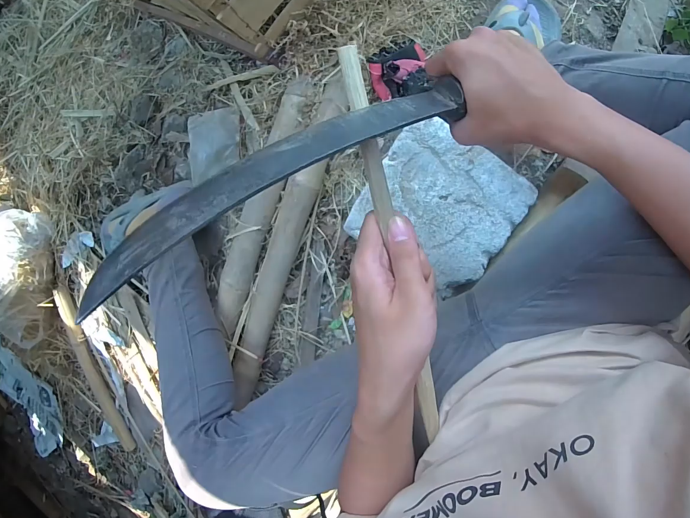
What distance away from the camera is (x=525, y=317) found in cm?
31.6

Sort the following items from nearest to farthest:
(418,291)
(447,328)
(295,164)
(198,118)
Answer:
(295,164) < (418,291) < (447,328) < (198,118)

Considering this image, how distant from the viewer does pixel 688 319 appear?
371 millimetres

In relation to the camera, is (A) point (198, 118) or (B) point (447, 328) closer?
(B) point (447, 328)

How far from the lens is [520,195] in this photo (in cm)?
42.9

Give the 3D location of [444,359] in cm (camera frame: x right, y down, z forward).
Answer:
(10.1, 10.2, 35.3)

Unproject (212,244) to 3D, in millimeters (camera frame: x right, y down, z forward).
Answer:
(-244, -30, 643)

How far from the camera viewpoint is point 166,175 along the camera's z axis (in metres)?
0.608

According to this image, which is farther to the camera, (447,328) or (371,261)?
(447,328)

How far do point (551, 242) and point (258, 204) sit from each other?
0.407m

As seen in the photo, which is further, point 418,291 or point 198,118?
point 198,118

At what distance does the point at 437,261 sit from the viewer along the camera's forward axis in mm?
468

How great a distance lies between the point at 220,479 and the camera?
383mm

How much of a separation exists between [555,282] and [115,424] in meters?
1.004

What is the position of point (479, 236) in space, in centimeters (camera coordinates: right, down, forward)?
(17.3, -3.2, 45.2)

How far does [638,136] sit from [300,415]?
42.5 cm

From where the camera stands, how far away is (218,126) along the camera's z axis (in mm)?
579

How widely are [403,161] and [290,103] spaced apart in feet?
0.648

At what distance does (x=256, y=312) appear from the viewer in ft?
1.899

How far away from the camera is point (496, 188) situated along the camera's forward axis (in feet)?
1.429

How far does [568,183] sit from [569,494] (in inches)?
16.18

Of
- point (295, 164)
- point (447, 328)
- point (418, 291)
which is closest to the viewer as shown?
point (295, 164)

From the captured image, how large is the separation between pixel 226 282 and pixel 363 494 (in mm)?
392
